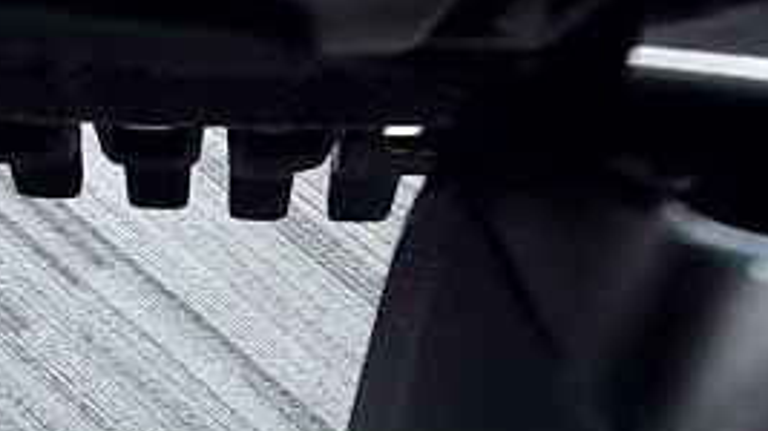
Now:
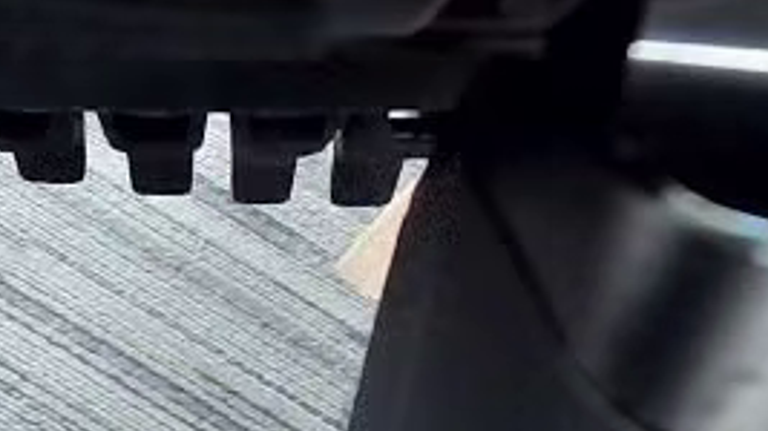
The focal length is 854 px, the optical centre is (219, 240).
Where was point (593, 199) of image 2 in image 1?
on the gripper
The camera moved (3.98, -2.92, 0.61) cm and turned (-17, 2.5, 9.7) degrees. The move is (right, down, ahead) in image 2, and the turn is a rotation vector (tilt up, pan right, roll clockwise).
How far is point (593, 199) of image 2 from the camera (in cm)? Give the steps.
Same point in image 1: it moves with the camera, so can't triangulate
Estimated depth ≈ 5.3 cm
